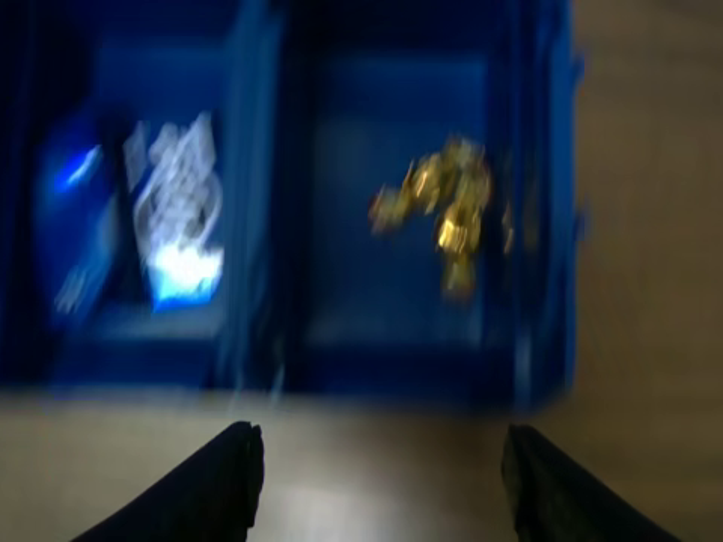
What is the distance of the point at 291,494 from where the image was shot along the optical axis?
8.41 inches

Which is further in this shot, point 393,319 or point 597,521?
point 393,319

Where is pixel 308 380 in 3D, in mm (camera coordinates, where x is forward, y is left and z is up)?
(196, 21, -43)

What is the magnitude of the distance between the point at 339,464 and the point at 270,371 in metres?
0.073

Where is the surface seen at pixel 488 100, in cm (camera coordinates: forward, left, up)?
(22.7, -5.9, 8.0)

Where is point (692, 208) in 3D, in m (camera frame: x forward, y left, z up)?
(0.233, -0.163, 0.031)

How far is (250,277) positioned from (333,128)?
0.107 metres

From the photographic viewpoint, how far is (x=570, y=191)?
0.149 m

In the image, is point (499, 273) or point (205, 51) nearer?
point (499, 273)

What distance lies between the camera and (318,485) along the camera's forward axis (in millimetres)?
214

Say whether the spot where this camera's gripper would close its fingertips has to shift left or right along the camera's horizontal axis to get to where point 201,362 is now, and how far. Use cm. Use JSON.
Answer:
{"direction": "left", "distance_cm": 7.0}

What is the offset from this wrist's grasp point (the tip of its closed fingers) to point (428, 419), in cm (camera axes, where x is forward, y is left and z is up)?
(11.9, -2.4, -3.5)

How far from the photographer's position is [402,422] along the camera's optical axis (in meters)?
0.218

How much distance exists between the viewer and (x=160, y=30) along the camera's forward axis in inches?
8.64

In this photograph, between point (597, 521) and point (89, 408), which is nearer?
point (597, 521)

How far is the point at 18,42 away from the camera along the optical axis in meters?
0.181

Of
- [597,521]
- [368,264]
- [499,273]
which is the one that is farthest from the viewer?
[368,264]

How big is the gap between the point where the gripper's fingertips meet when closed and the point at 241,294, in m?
0.070

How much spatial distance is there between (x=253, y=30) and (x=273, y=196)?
0.170ft

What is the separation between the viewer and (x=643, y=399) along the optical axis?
0.724 ft

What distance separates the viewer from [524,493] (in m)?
0.090

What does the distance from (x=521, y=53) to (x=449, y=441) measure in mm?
164

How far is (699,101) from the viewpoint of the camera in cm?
24.0

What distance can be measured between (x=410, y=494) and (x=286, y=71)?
7.03 inches

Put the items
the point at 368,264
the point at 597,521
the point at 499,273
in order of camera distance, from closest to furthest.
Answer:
1. the point at 597,521
2. the point at 499,273
3. the point at 368,264

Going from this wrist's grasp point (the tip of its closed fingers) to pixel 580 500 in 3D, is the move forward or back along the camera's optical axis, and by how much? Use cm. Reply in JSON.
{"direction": "back", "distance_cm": 3.2}

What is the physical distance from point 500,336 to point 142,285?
148 millimetres
